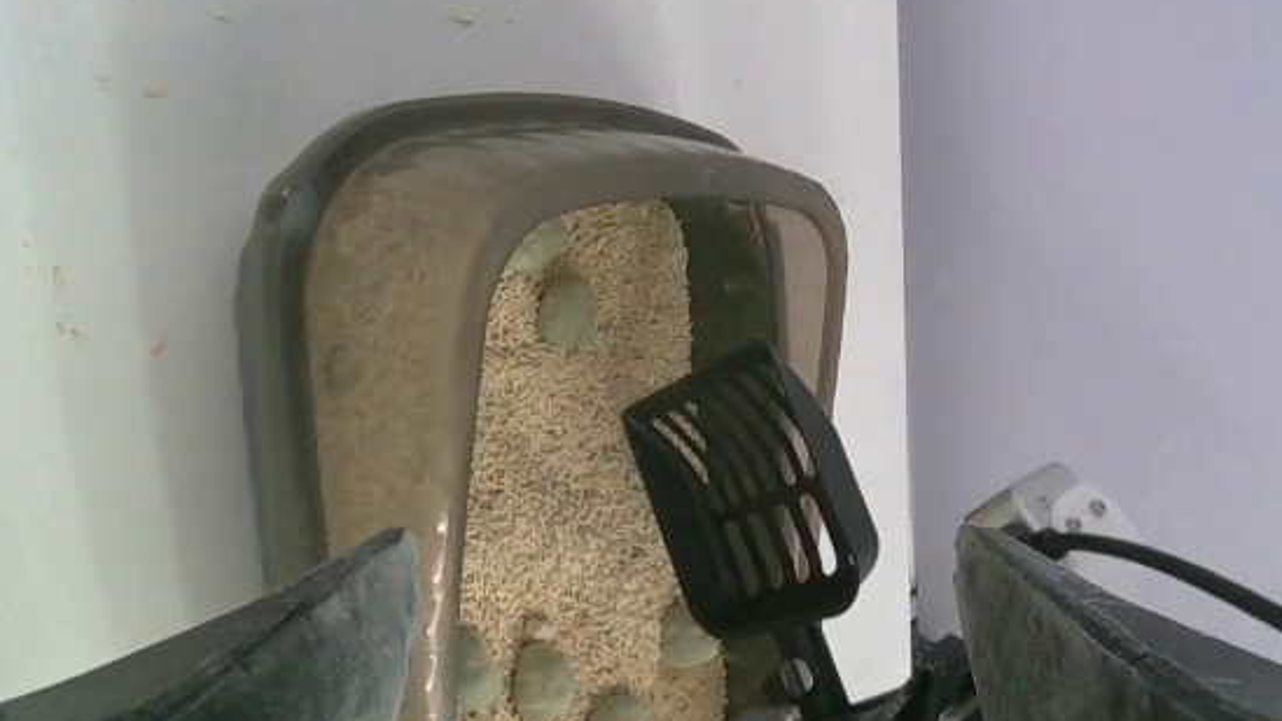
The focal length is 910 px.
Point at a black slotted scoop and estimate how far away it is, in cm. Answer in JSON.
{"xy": [746, 470], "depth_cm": 38.0}
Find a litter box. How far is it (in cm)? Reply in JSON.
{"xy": [512, 159], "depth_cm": 25.5}
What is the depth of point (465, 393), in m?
0.241
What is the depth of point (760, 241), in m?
0.427
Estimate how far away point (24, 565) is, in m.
0.255
